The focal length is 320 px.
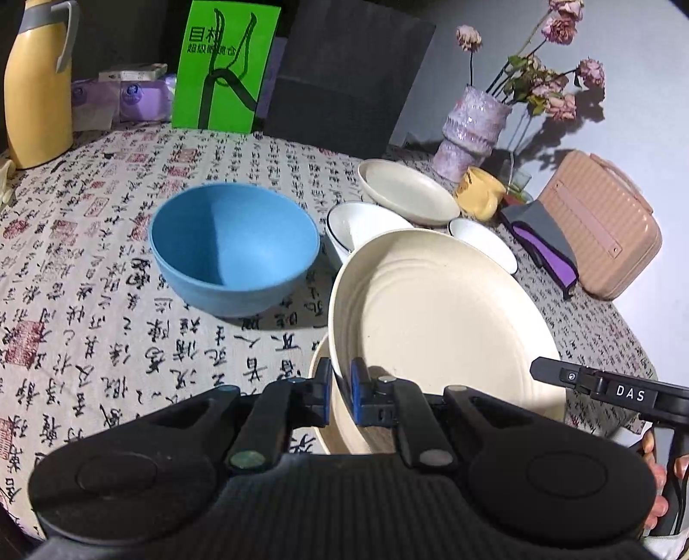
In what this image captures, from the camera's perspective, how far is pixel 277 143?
599 millimetres

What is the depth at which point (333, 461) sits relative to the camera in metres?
0.060

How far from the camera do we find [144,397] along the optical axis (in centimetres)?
20.6

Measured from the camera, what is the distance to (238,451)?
0.200 ft

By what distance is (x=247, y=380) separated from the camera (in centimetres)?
24.9

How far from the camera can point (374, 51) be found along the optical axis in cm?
49.7

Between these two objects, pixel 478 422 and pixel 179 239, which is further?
pixel 179 239

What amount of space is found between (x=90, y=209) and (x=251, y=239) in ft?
0.781

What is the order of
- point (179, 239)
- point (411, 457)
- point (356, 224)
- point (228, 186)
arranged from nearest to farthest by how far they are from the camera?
point (411, 457)
point (179, 239)
point (228, 186)
point (356, 224)

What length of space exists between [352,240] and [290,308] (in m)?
0.131

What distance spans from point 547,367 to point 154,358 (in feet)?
1.057

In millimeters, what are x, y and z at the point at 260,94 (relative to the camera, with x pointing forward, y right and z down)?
(587, -178, -412)

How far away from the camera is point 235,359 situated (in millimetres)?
259

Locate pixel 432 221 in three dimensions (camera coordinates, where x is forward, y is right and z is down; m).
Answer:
(0.503, 0.146, -0.106)

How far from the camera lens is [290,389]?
9.6 centimetres

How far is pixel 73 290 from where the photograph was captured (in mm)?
239

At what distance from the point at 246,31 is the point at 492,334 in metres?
0.628

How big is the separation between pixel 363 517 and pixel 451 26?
2005mm

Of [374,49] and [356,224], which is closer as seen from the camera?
[356,224]

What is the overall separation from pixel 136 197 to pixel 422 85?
1750 mm

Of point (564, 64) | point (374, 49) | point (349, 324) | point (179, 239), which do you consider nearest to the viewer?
point (349, 324)

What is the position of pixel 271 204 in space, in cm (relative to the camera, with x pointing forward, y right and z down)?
(32.4, -7.4, -8.6)

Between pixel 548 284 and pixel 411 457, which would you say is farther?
pixel 548 284
